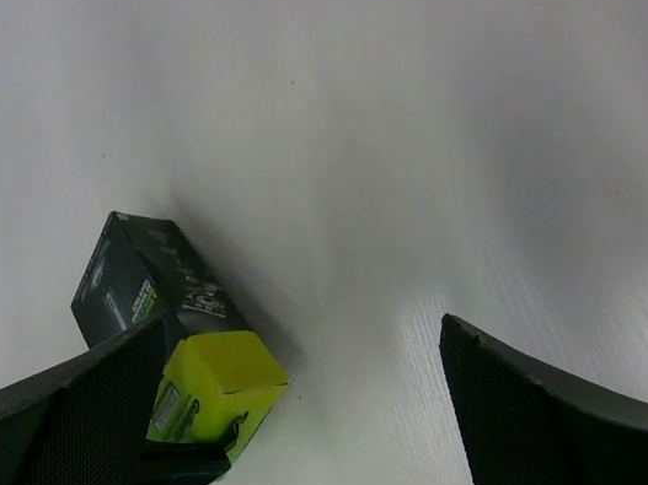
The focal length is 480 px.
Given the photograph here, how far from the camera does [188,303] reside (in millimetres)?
300

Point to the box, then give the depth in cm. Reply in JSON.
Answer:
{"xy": [178, 332], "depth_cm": 27.8}

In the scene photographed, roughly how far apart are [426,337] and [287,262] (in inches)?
4.26

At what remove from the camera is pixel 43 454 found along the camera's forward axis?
7.7 cm

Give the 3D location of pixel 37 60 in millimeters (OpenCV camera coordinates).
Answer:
(-299, -190, 491)

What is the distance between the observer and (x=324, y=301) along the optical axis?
1.053 ft

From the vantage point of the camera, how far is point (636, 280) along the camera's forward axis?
0.235m

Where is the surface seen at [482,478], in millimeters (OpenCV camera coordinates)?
(38, 56, 113)

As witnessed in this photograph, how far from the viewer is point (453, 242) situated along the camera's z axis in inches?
10.96

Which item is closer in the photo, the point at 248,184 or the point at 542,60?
the point at 542,60

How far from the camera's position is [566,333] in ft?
0.818

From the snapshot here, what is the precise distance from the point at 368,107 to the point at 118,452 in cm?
24.8

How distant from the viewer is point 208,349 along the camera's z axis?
0.899ft

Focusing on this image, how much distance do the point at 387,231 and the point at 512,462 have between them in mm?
208

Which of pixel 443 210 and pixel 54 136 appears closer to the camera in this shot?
pixel 443 210

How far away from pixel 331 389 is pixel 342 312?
0.176 ft

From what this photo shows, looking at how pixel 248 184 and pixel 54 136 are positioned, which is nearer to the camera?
pixel 248 184

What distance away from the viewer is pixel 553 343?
0.828ft
